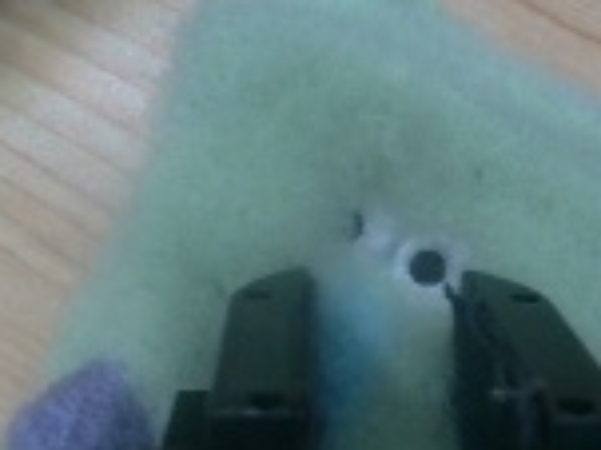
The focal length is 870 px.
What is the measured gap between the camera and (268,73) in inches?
3.77

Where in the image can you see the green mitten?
(411, 193)

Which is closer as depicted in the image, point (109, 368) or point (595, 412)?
point (595, 412)

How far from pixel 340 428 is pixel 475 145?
0.108 ft

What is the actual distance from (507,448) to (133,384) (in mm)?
41

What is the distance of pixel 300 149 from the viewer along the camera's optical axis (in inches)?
3.71

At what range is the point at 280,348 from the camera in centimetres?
7.5

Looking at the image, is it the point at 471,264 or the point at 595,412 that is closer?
the point at 595,412

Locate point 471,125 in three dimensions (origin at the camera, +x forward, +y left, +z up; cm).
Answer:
(9.3, -1.8, 1.0)

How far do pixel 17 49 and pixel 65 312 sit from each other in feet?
0.143

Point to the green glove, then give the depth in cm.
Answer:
[491,157], 9.2 cm

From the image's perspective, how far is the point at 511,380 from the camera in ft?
0.238

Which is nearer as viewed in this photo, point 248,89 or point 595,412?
point 595,412

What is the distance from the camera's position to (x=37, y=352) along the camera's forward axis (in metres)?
0.117

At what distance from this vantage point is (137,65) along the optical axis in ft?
0.445

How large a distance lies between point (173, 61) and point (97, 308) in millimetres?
43

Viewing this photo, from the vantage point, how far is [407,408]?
8.8cm

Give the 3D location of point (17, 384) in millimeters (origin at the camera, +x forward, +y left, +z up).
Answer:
(115, 38, -22)

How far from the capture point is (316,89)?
95mm
